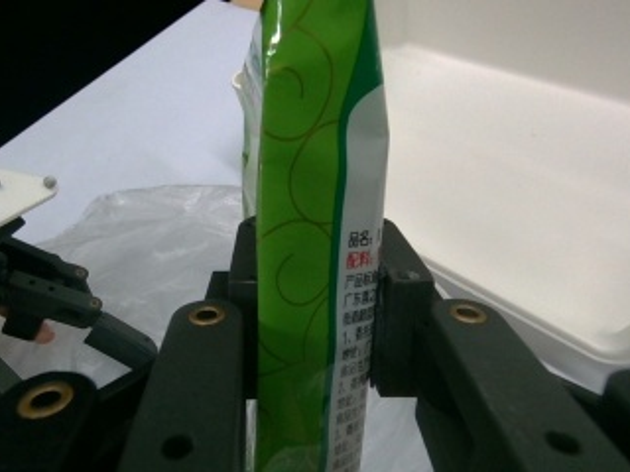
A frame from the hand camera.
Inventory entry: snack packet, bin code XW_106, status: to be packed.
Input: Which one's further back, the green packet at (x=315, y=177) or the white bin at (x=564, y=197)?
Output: The white bin sits farther back.
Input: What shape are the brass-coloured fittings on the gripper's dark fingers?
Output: They are round, like small rings.
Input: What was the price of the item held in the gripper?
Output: Can't tell from the photo.
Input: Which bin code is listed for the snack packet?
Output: XW_106
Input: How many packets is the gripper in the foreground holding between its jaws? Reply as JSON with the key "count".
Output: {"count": 1}
